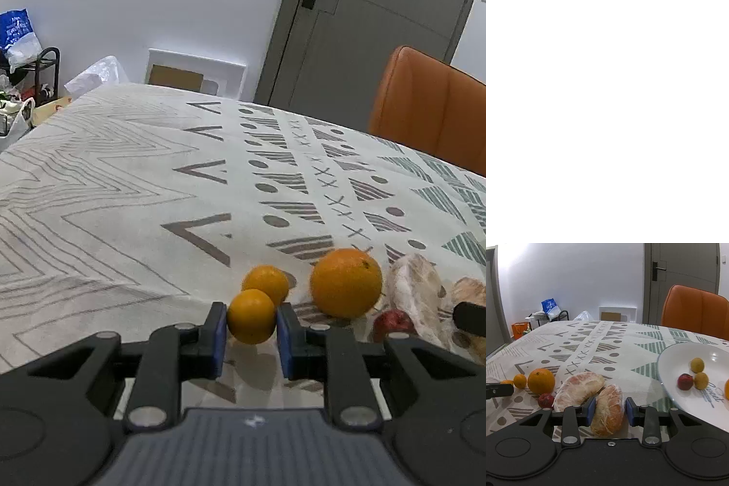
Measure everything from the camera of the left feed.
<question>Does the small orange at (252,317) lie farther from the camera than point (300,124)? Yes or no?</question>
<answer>no</answer>
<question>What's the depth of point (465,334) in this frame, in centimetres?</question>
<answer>19.6 centimetres</answer>
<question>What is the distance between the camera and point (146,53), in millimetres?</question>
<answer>1441 millimetres</answer>
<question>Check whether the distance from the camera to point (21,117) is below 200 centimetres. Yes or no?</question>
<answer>yes</answer>
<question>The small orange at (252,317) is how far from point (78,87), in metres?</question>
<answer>1.523 metres</answer>
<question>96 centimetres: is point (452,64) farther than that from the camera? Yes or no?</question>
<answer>yes</answer>
